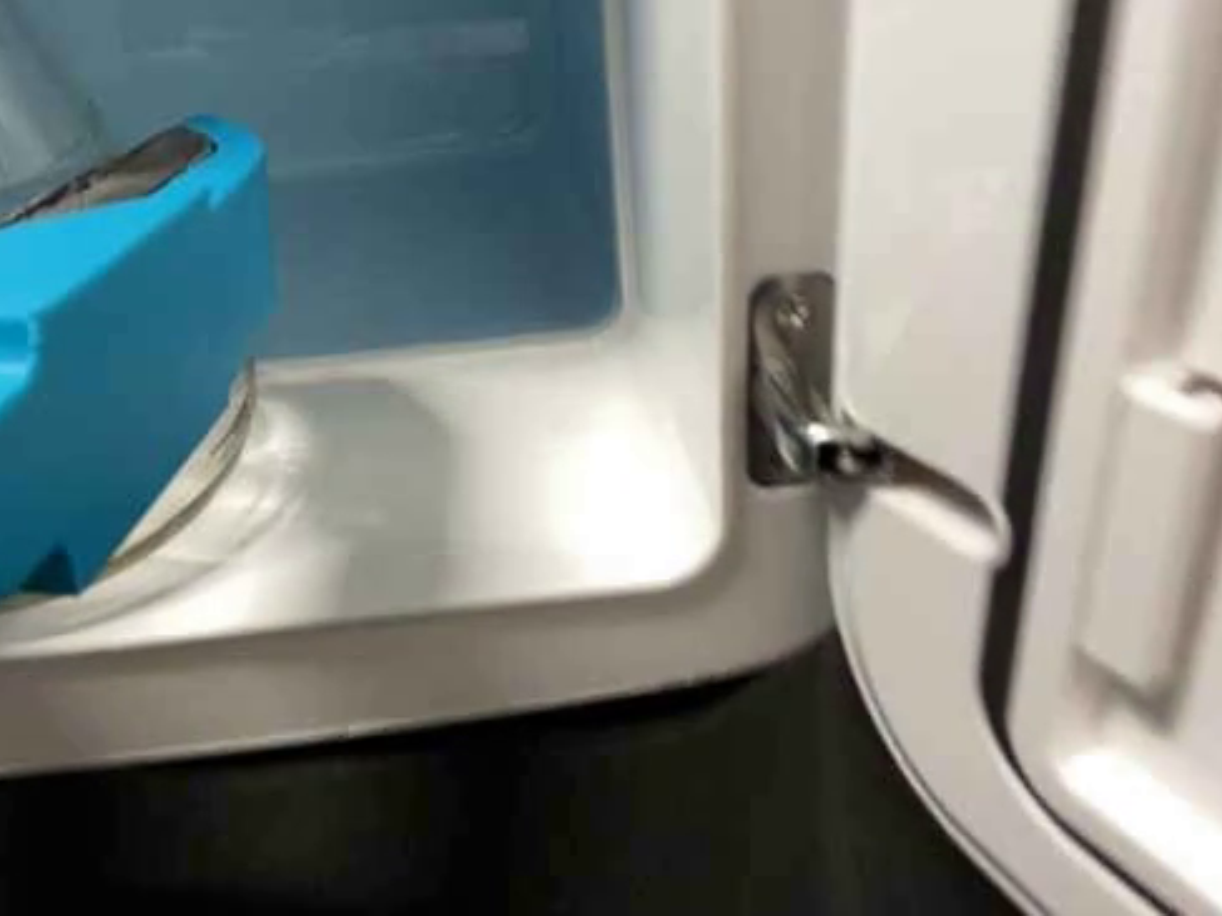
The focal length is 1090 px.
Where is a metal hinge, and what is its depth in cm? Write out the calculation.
Location: (801, 437)
Opposite edges: (818, 274), (818, 478)
Apparent span = 478 - 274 = 204 px
Physical span ≈ 2.6 cm
Depth = focal length · physical span / apparent span = 1090 · 2.6 / 204 = 13.9 cm
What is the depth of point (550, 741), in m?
0.18
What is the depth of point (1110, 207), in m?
0.10
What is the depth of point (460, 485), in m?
0.20
